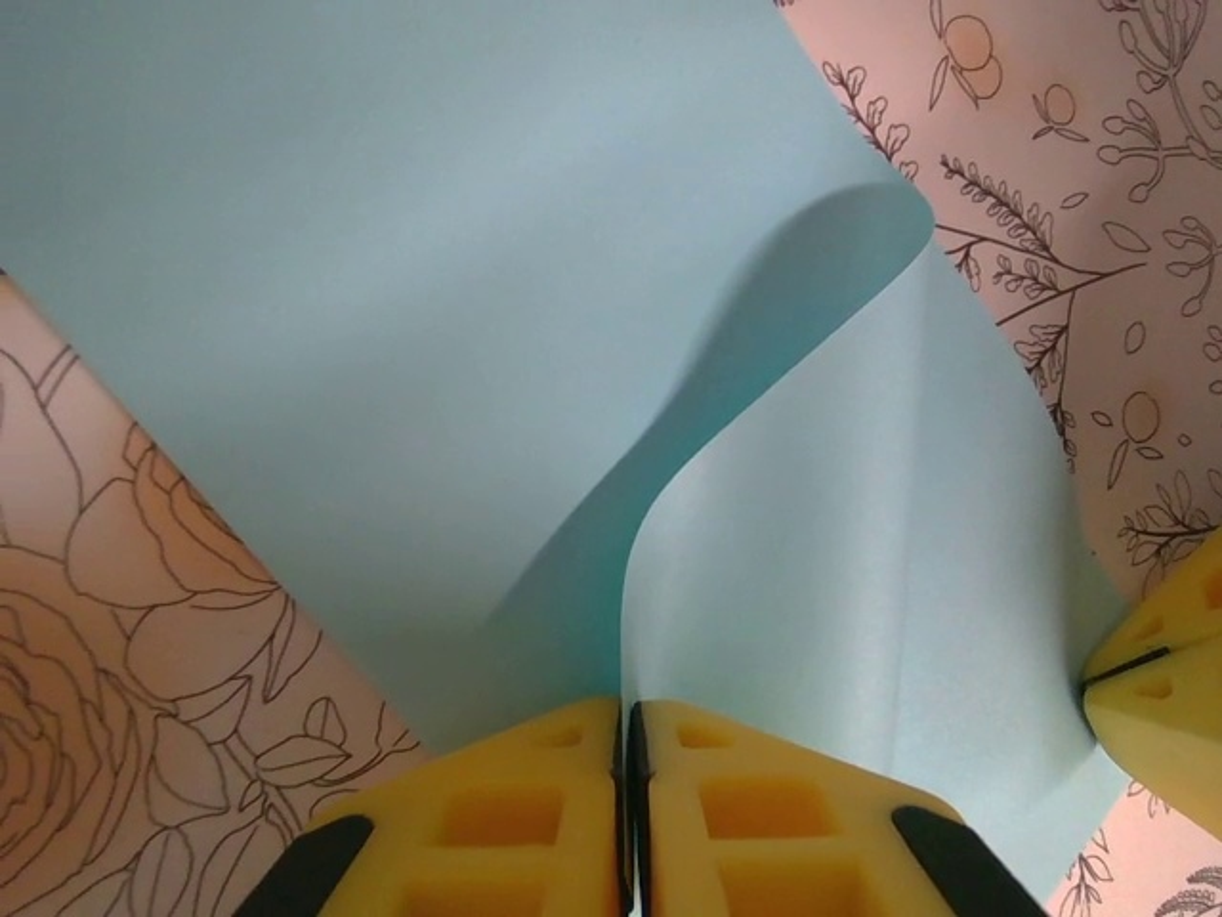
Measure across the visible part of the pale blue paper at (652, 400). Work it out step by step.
Actual size ≈ 12.7 cm
Opposite edges: (123, 400), (1033, 400)
Size in pixels = 1033 − 123 = 910 px
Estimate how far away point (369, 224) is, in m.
0.09
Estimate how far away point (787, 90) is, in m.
0.10
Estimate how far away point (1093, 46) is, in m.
0.13
